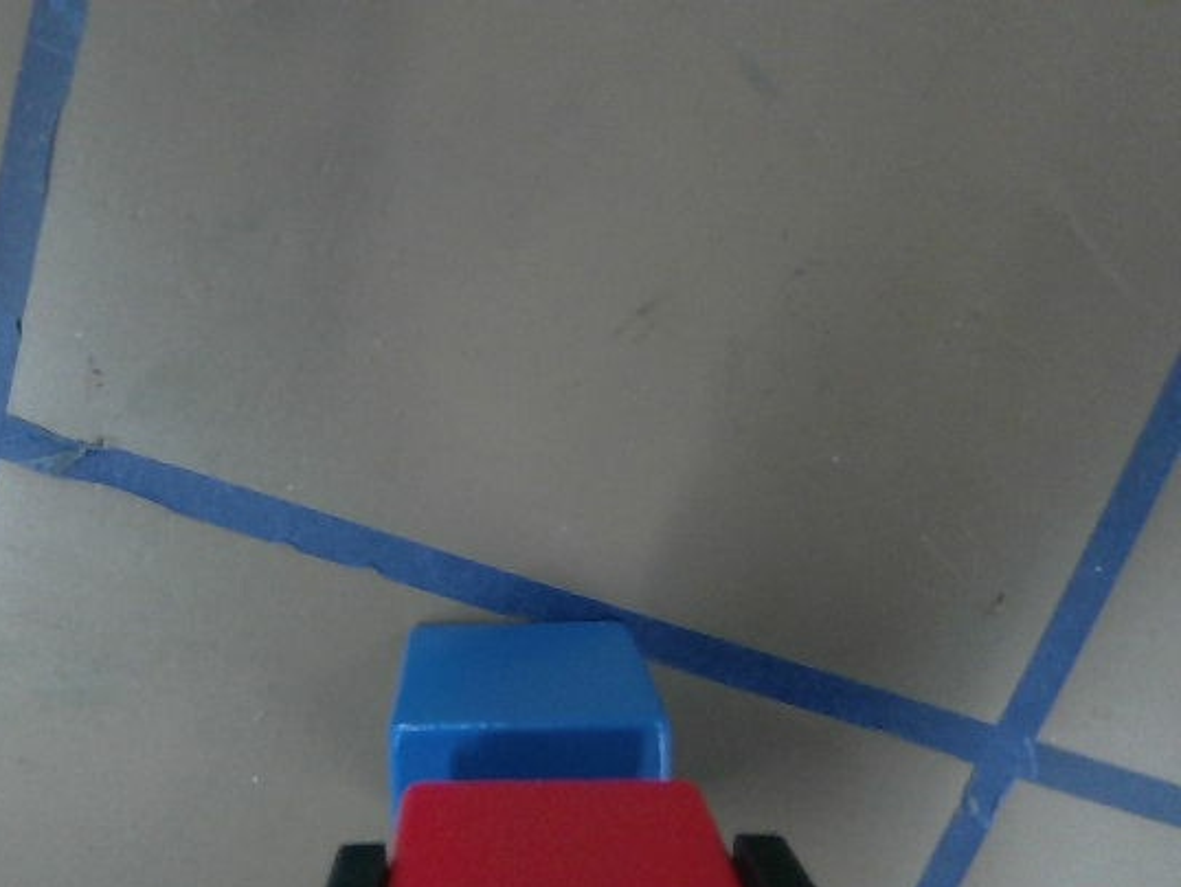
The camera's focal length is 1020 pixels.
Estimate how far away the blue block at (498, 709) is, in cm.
19.1
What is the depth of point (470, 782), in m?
0.16
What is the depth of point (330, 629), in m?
0.22
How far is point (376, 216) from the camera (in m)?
0.20
